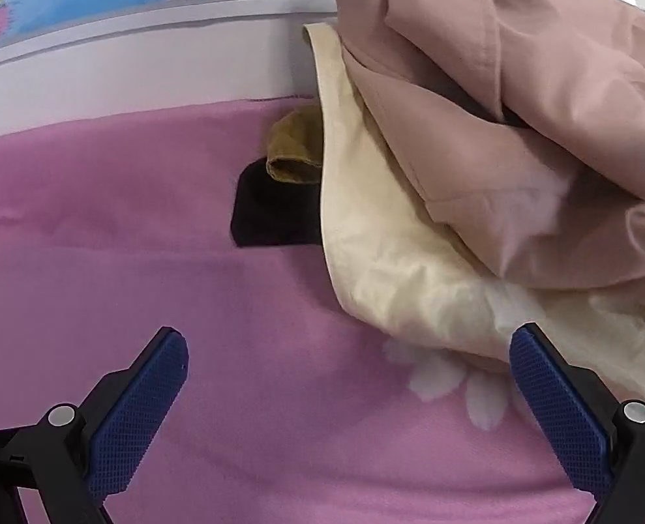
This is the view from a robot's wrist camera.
What depth would a depth sensor at the camera report for the spot at x=87, y=178 (meters)? About 0.324 m
What depth would a depth sensor at the camera report for the spot at x=595, y=240 (meters)? About 0.169 m
What depth would a depth sensor at the camera report for the spot at x=352, y=228 (meters)? About 0.192 m
What depth would a depth sensor at the camera report for the spot at x=227, y=485 (meters)? About 0.176 m
What depth would a depth sensor at the camera report for the spot at x=225, y=463 (meters)? About 0.184 m
What depth would a depth sensor at the camera report for the spot at x=297, y=408 (meters)? About 0.206 m
